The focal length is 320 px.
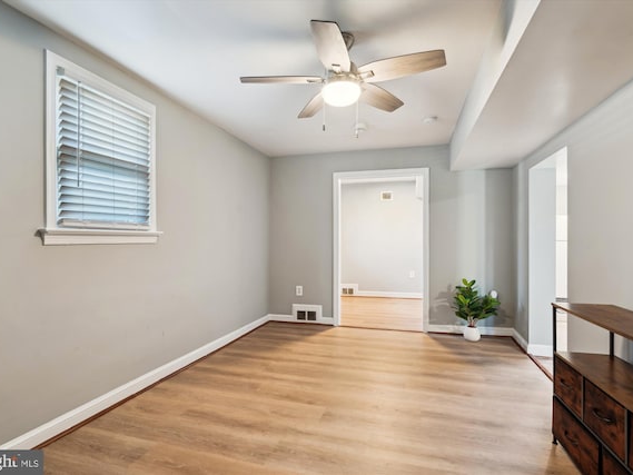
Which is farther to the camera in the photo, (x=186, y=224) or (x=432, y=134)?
(x=432, y=134)

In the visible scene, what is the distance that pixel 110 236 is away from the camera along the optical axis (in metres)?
2.28

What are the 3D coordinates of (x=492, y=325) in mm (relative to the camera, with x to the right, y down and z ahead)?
(2216, 1109, 3953)

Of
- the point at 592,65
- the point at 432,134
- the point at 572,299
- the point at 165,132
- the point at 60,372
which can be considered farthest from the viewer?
the point at 432,134

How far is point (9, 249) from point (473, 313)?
414 cm

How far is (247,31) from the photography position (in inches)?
74.6

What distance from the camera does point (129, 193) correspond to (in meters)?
2.45

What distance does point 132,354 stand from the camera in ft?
8.16

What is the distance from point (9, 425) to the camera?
1723mm

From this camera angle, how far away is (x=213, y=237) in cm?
347

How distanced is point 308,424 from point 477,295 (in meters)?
2.86

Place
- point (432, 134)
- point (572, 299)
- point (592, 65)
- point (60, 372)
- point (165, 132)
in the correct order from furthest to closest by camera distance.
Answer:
point (432, 134) > point (165, 132) > point (572, 299) > point (60, 372) > point (592, 65)

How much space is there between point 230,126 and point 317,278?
91.9 inches

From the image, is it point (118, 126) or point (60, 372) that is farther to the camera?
point (118, 126)

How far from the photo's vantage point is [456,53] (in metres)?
2.10

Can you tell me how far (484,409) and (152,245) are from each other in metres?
2.84

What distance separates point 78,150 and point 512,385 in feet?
12.0

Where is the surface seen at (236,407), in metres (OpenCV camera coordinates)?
(-0.57, 1.22, 2.29)

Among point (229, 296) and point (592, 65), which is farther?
point (229, 296)

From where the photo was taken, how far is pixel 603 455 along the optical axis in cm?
138

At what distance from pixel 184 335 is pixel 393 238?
16.0ft

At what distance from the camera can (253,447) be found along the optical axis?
1.85 metres

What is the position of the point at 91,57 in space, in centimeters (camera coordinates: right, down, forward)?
(-151, -121, 216)
